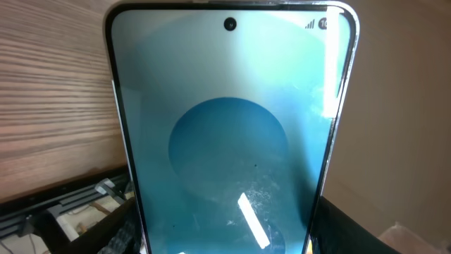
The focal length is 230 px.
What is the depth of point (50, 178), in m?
0.326
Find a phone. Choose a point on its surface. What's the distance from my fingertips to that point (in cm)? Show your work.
Where the fingertips would meet: at (223, 208), depth ~ 9.5 cm
Phone: at (230, 69), depth ~ 6.9 cm
Ahead = object depth - fingertip depth = 6.9 - 9.5 = -2.6 cm
Right of the fingertips ~ 0.2 cm
Down from the fingertips ~ -5.1 cm
Distance = sqrt(ahead**2 + right**2 + down**2) = sqrt((-2.6)**2 + 0.2**2 + (-5.1)**2) = 5.7 cm
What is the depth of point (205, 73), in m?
0.069
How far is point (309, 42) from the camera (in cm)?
6.7
